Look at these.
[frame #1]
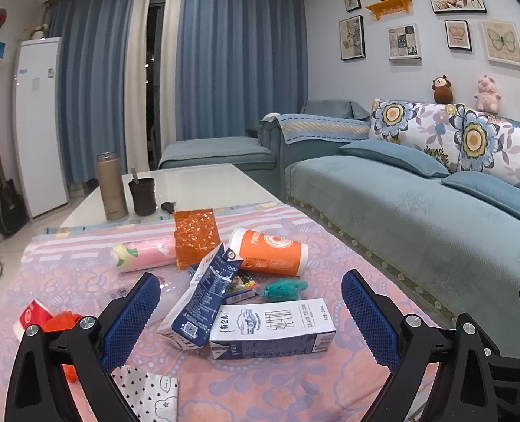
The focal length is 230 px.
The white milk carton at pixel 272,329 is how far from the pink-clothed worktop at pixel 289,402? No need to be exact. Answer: Roughly 8cm in a straight line.
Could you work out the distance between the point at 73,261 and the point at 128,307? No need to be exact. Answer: Just about 43cm.
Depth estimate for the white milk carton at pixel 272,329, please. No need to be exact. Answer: It's roughly 22cm from the lens.
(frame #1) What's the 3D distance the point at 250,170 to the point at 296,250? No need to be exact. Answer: approx 113cm
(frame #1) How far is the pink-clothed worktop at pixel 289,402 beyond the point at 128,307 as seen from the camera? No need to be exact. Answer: 9cm more distance.
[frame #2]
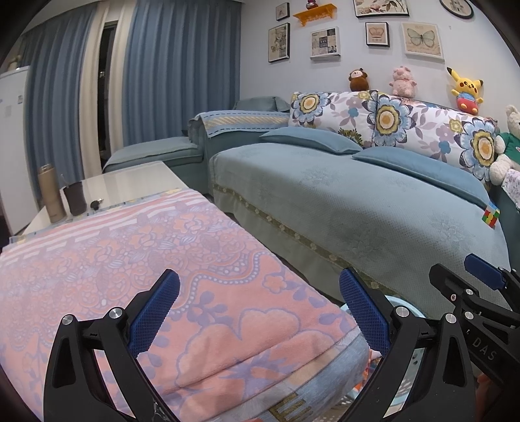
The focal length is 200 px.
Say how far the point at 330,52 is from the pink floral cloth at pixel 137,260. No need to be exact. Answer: Looks like 181cm.
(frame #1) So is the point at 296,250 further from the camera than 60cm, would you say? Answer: no
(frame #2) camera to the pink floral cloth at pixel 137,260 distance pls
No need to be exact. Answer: Approximately 28cm.
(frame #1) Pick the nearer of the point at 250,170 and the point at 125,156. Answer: The point at 250,170 is in front.
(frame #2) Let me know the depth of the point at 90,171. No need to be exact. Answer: The point at 90,171 sits about 159cm away.
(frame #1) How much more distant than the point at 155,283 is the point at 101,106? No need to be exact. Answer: 158cm behind.
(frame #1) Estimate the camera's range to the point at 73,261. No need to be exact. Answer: 34cm from the camera.
